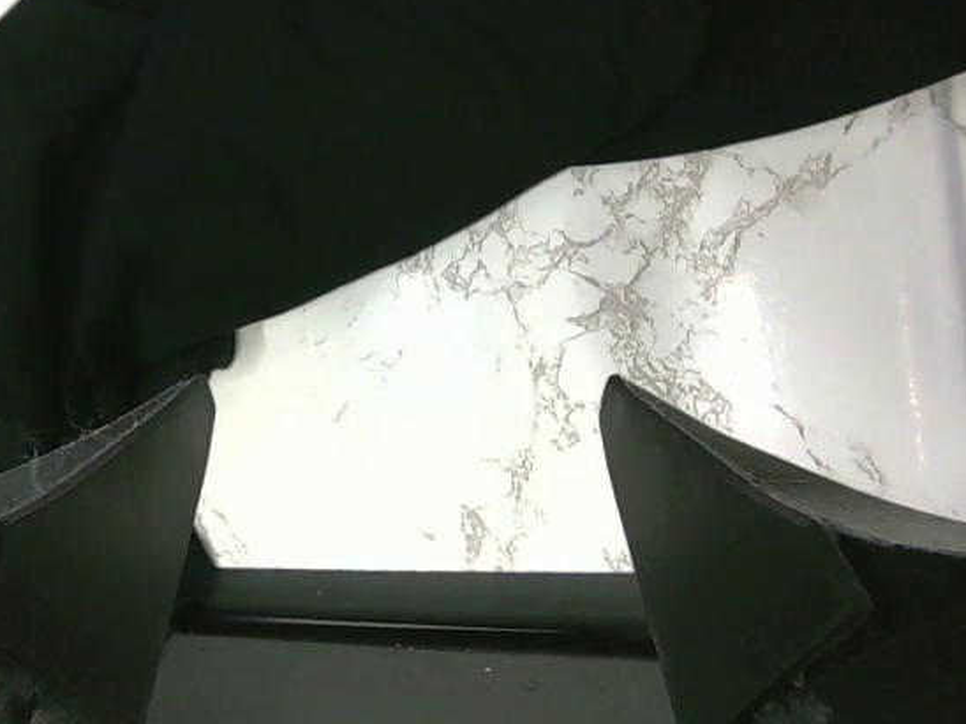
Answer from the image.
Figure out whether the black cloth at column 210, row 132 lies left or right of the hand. It's left for the black cloth at column 210, row 132.
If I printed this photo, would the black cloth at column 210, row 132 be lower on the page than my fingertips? No.
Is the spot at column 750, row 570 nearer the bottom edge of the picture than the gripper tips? Yes.
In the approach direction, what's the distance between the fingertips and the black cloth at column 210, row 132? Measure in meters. 0.179 m in the pointing direction.
